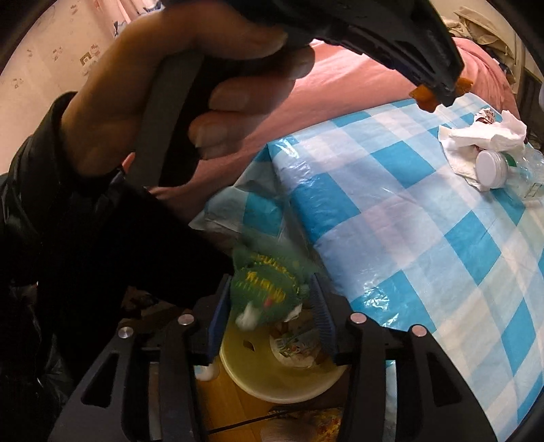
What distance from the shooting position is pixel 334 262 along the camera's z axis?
0.15 metres

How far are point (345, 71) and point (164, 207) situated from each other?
0.34m

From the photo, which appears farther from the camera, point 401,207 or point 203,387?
point 203,387

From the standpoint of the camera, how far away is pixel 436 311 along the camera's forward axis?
0.355 ft

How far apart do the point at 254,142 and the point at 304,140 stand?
0.207 ft

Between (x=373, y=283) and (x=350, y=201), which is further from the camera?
(x=350, y=201)

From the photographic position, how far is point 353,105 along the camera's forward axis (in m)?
0.24

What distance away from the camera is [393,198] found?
16.4 centimetres

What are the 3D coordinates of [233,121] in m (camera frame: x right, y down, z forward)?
(-0.017, -0.047, 0.081)

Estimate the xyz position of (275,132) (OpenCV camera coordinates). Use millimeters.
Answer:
(5, -122, 243)

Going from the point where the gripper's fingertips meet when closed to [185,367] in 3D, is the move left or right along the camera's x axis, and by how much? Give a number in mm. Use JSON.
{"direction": "left", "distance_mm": 28}

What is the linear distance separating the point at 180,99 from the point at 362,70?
30.3 cm

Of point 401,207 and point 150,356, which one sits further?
point 401,207

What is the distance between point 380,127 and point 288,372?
1.717 ft

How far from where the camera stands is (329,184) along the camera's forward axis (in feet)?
0.61

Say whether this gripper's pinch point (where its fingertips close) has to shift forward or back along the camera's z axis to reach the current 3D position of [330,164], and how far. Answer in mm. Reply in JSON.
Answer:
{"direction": "forward", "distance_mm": 69}

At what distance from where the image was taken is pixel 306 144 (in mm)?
223

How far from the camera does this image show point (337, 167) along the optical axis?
196 mm

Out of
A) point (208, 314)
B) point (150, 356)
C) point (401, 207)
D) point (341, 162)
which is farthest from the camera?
point (341, 162)

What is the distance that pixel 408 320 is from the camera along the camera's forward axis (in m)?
0.11

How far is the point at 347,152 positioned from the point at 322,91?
0.10m

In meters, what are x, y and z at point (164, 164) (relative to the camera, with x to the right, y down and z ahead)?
(-0.055, -0.033, 0.094)

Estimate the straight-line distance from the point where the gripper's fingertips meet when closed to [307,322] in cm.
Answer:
41.4

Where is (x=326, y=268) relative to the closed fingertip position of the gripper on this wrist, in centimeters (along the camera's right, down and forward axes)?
(4.1, -0.6, 2.8)

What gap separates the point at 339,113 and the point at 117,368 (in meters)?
0.32

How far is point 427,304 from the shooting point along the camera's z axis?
0.11 meters

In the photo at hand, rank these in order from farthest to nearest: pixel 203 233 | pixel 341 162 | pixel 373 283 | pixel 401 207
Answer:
pixel 203 233, pixel 341 162, pixel 401 207, pixel 373 283
